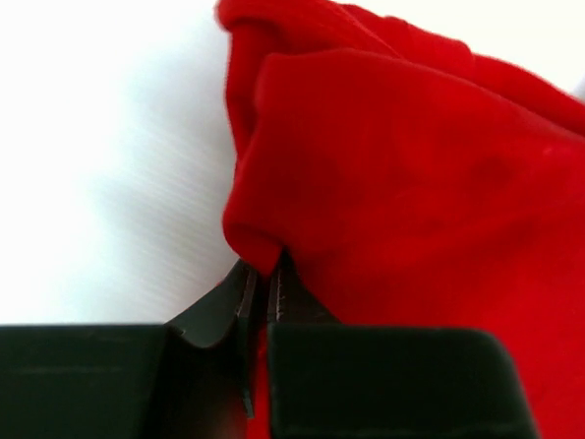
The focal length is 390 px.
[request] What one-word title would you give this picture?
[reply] Fabric
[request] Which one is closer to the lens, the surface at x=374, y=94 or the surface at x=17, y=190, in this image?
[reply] surface at x=374, y=94
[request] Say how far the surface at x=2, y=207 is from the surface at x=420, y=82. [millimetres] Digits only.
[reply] 182
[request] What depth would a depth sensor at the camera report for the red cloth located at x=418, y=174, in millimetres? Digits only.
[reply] 151
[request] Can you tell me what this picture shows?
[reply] A close-up of a folded red cloth at the tips of a dark gripper, over a pale, blurry surface.
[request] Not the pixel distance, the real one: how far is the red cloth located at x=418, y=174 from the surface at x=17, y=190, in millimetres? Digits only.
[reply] 169
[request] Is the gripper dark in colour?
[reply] Yes, the gripper's fingers are black or very dark.
